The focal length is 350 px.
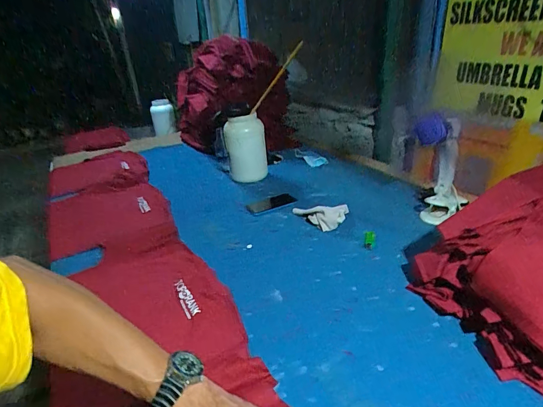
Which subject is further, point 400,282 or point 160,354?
point 400,282

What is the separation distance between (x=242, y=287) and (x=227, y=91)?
117.0 cm

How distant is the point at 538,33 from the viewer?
101.9cm

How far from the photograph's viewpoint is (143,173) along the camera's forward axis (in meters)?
1.486

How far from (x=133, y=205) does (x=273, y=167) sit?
577mm

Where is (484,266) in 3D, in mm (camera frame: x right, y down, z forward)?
(369, 110, 612)

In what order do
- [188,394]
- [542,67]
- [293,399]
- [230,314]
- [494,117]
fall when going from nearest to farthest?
[188,394], [293,399], [230,314], [542,67], [494,117]

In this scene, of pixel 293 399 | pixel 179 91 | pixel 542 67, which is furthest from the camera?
pixel 179 91

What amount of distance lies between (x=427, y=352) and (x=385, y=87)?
124.3cm

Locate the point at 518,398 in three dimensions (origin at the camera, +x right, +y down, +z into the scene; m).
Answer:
(0.376, 0.297, 0.537)

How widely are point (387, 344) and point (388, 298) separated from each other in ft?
0.419

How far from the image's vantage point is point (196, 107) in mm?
1832

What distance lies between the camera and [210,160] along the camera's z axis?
1560 mm

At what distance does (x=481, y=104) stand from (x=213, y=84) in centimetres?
113.4

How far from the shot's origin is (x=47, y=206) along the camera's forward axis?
130.1 centimetres

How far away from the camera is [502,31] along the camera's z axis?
3.629 ft

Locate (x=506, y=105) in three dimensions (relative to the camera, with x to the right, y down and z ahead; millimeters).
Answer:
(756, -315, 1138)

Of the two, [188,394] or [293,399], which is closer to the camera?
[188,394]

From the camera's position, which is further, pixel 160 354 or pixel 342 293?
pixel 342 293

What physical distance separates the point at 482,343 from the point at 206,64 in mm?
1564

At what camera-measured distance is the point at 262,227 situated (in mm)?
1054

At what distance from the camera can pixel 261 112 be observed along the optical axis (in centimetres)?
172.2

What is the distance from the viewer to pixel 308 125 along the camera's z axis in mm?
1949
